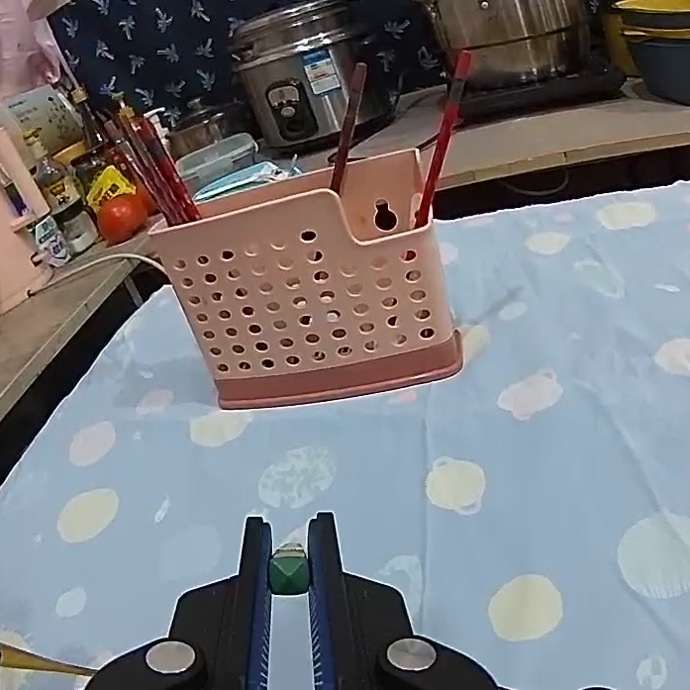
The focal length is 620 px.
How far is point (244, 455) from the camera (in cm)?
40.9
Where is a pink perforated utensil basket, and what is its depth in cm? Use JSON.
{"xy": [313, 294], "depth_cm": 39.6}
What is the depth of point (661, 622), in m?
0.212
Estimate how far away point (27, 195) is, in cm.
77.8
